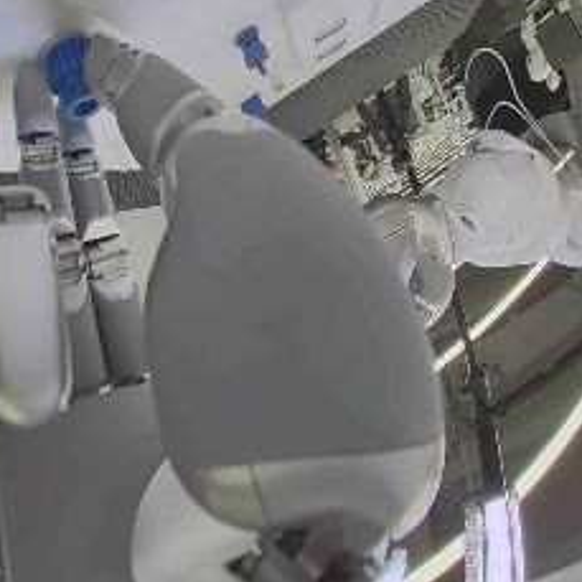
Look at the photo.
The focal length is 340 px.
[INFO] the surface at column 230, row 82 depth (from camera): 212 mm
[INFO] which farther the small blue peg at pixel column 72, row 74 or the surface at column 169, row 16: The surface at column 169, row 16
[INFO] the surface at column 219, row 11 distance from lens: 131 mm
[INFO] the surface at column 382, row 74 distance from lens: 521 mm
[INFO] sensor-to-surface at column 36, row 90 distance: 86 mm
[INFO] farther from lens, the surface at column 275, row 59 or the surface at column 176, row 34: The surface at column 275, row 59
[INFO] dist the surface at column 169, row 16 to the small blue peg at pixel column 72, row 74: 49 mm
[INFO] direct distance the surface at column 176, row 34–the surface at column 219, row 11: 22 mm
